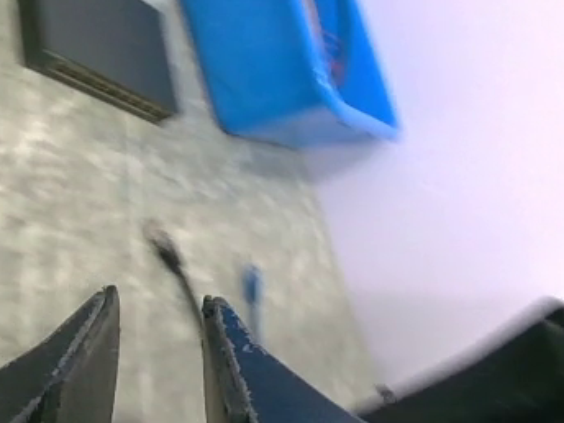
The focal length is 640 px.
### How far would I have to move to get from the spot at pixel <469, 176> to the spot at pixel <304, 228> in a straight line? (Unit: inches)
8.7 inches

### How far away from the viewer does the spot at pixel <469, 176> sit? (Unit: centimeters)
83.9 centimeters

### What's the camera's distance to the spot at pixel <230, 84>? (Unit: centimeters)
63.5 centimeters

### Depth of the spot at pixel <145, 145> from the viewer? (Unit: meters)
0.512 meters

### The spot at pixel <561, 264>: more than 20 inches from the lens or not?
yep

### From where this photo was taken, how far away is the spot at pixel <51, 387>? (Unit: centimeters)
8.5 centimeters

